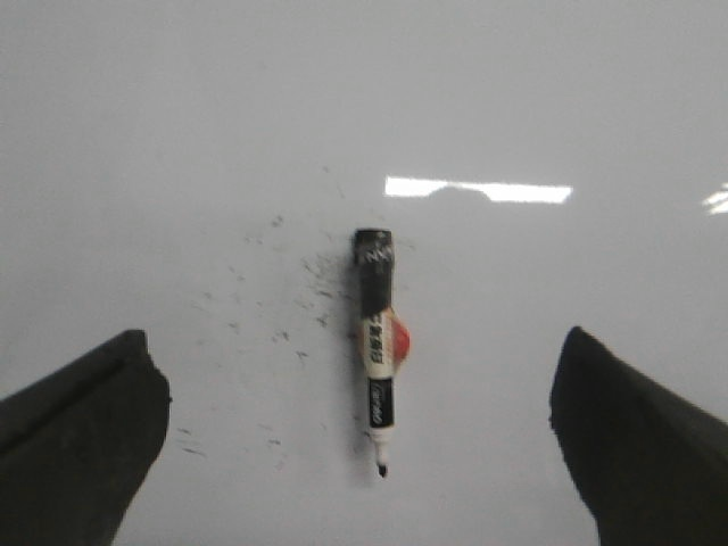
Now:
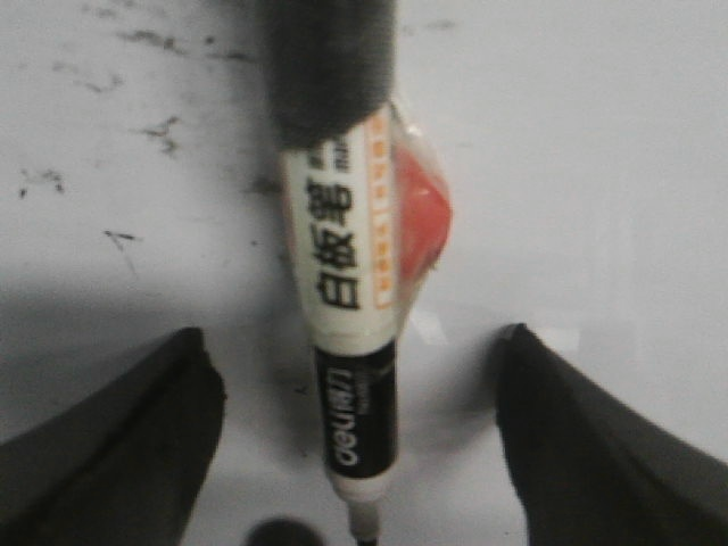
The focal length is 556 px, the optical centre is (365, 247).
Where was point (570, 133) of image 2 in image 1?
[447, 318]
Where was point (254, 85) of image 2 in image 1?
[352, 306]
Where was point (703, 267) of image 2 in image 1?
[501, 363]
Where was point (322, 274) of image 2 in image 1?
[372, 352]
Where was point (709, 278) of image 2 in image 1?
[504, 366]
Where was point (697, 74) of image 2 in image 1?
[480, 300]
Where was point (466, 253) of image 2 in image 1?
[420, 359]
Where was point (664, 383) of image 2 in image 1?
[501, 412]
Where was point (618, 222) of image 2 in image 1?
[468, 347]
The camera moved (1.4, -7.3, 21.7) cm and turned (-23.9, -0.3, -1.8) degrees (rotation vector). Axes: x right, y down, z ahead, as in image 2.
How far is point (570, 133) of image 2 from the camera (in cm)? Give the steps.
In image 1: (447, 318)
Lens distortion: small
Without the rotation = (447, 318) rotated by (23.9, 0.3, 1.8) degrees = (454, 84)
Disparity in x = 454 − 570 = -116 px
Pixels from centre = 454 − 365 = 89 px
Depth = (focal length × move right − pixels from centre × move ahead) ÷ disparity = (556 × 1.4 − 89 × 21.7) ÷ (-116) = (778.4 − 1931.3) ÷ (-116) = -1152.9 ÷ (-116) = 9.9 cm
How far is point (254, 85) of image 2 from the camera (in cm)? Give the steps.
In image 1: (352, 306)
Lens distortion: small
Without the rotation = (352, 306) rotated by (23.9, 0.3, 1.8) degrees = (356, 68)
Disparity in x = 356 − 254 = 102 px
Pixels from centre = 356 − 365 = -9 px
Depth = (focal length × move right − pixels from centre × move ahead) ÷ disparity = (556 × 1.4 − (-9) × 21.7) ÷ 102 = (778.4 − (-195.3)) ÷ 102 = 973.7 ÷ 102 = 9.5 cm
